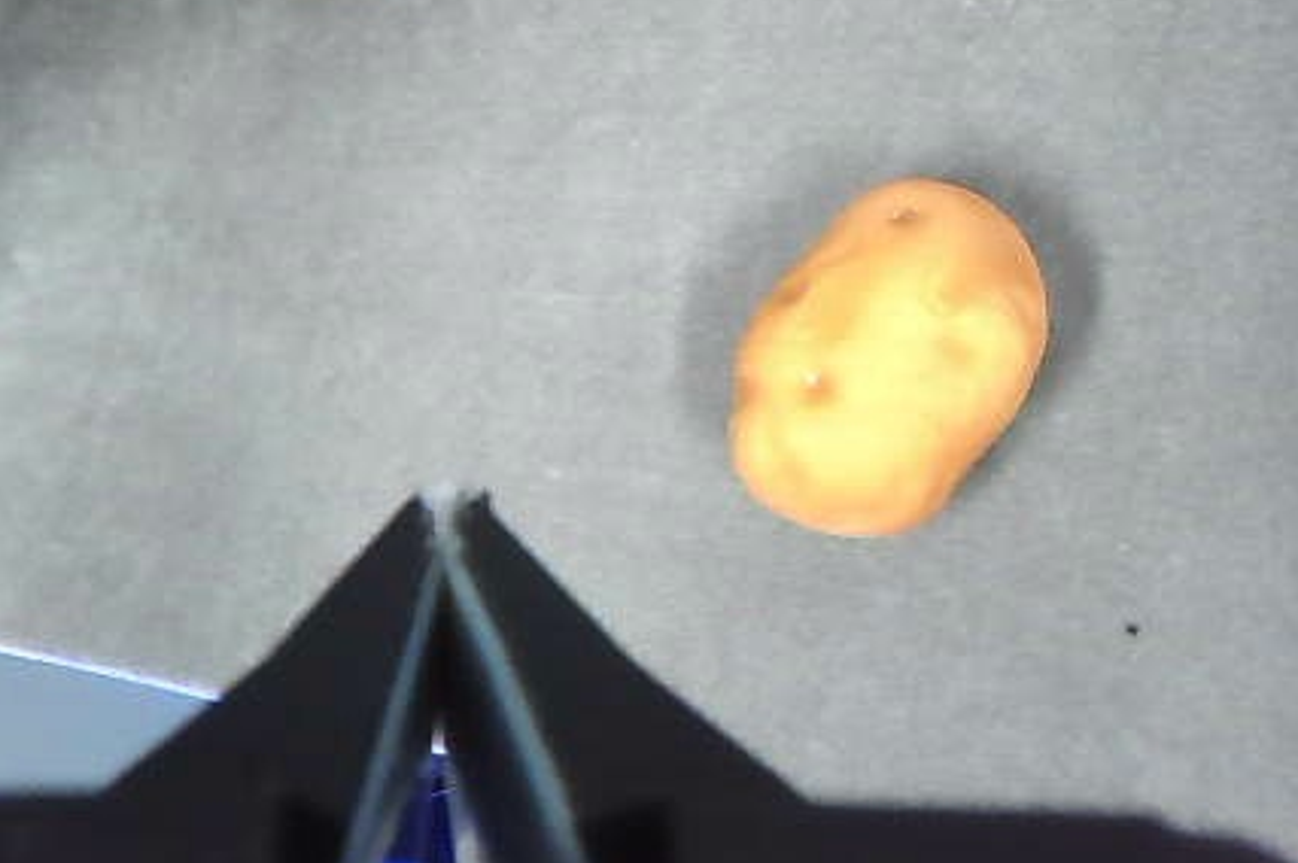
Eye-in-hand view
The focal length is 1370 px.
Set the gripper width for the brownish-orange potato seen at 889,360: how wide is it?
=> 6.2 cm
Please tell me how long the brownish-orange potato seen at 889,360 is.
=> 9.2 cm
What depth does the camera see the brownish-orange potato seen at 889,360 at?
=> 32.2 cm
